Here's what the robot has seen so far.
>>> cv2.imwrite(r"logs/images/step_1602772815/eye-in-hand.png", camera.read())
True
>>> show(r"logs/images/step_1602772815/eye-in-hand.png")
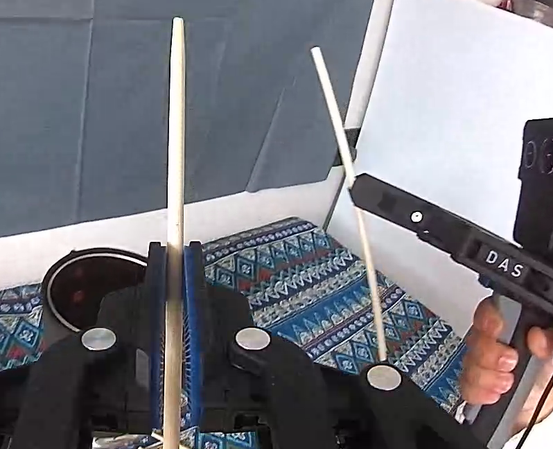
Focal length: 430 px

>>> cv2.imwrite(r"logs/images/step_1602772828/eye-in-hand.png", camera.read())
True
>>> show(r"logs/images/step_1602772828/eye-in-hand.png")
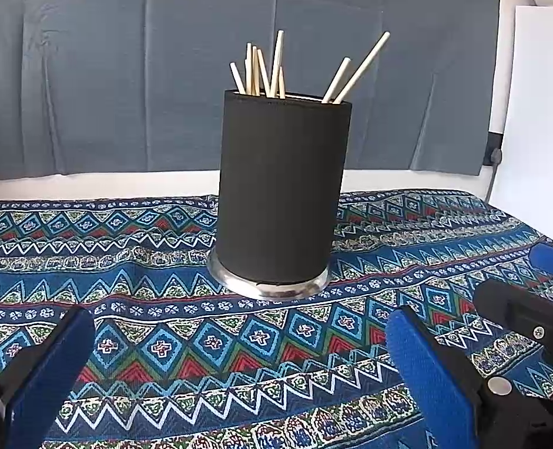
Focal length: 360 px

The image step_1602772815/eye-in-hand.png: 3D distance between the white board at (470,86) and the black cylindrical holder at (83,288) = 78.5 cm
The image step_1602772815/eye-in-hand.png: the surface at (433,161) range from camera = 88.1 cm
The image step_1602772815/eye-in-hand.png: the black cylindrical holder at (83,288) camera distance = 33.8 cm
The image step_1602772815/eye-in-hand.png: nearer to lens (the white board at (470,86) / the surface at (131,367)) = The surface at (131,367)
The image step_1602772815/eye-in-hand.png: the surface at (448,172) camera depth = 86.2 cm
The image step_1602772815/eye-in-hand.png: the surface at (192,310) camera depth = 9.2 cm
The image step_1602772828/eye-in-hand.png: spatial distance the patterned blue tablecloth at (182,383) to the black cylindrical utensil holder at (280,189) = 15.5 cm
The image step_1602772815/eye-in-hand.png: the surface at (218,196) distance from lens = 77.4 cm
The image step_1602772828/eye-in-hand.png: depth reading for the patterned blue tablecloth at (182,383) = 20.7 cm
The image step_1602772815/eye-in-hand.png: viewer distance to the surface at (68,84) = 45.7 cm
